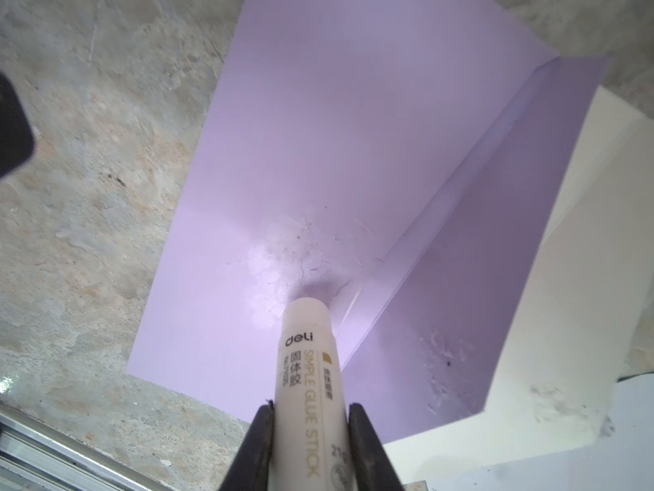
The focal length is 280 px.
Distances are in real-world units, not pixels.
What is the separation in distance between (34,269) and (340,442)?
185 millimetres

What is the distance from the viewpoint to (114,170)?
4.97 inches

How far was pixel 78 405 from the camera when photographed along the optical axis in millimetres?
170

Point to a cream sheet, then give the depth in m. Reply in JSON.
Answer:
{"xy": [563, 298], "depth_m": 0.134}

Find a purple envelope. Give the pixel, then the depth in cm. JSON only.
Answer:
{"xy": [350, 170], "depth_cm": 12.7}

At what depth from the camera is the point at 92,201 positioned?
0.427ft

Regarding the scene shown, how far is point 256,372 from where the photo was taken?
0.523 feet

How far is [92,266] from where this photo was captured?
14.0 cm

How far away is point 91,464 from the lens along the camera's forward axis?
185 mm

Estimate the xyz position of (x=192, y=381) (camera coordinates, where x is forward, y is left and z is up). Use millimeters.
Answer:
(162, 85, -80)

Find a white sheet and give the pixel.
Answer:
(647, 424)

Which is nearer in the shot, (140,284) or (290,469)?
(290,469)

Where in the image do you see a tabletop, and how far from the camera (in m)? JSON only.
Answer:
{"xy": [74, 170], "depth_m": 0.126}

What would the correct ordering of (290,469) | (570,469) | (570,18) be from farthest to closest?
(570,469)
(570,18)
(290,469)

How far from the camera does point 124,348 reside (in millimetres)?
156

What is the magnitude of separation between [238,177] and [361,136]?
0.189ft

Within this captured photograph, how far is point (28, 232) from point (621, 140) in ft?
0.919

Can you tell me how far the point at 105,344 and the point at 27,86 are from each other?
0.129m

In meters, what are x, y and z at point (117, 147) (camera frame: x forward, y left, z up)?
(0.123, 0.098, 0.042)

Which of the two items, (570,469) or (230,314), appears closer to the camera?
(230,314)

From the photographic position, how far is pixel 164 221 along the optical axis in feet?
0.439
